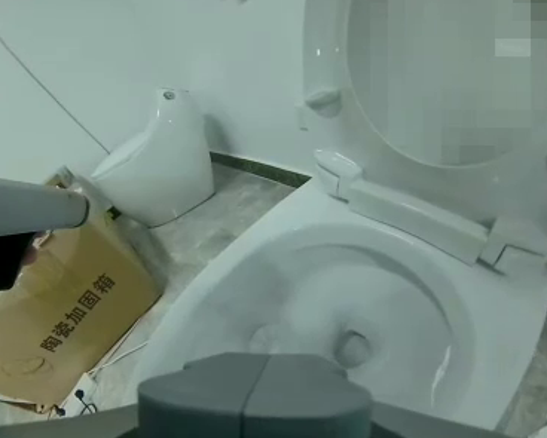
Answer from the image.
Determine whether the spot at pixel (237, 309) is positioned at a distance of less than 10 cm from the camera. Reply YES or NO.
NO.

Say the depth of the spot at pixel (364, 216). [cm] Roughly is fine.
29 cm.

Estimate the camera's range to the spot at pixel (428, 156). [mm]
217 mm.

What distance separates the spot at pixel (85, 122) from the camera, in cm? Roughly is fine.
122 cm.

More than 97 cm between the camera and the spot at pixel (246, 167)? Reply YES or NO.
YES.

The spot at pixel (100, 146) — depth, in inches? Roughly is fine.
53 in.

